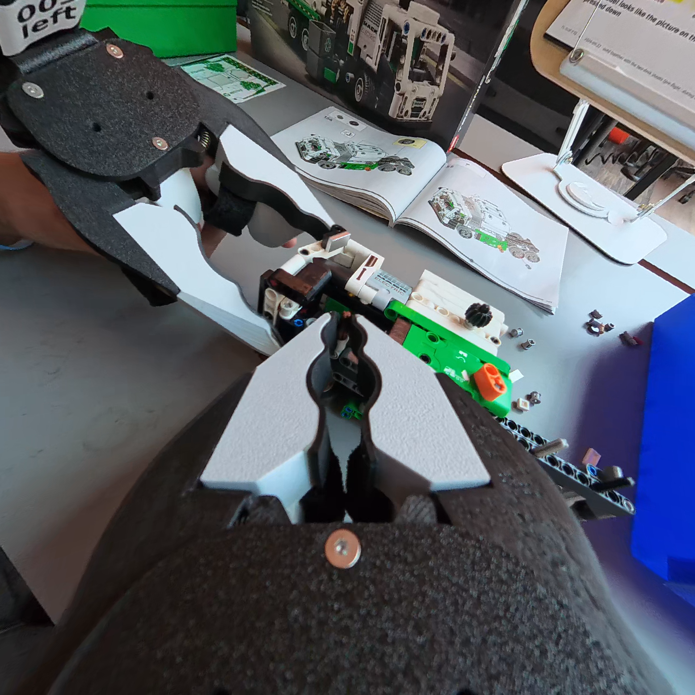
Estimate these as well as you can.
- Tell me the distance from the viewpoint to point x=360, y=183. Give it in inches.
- 12.4 inches.
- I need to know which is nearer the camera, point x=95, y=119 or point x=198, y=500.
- Point x=198, y=500.
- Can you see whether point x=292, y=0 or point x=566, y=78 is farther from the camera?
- Point x=292, y=0.
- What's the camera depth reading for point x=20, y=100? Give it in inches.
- 4.4 inches.
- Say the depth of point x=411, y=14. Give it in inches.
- 13.1 inches.
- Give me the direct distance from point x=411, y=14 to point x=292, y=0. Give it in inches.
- 6.9 inches.
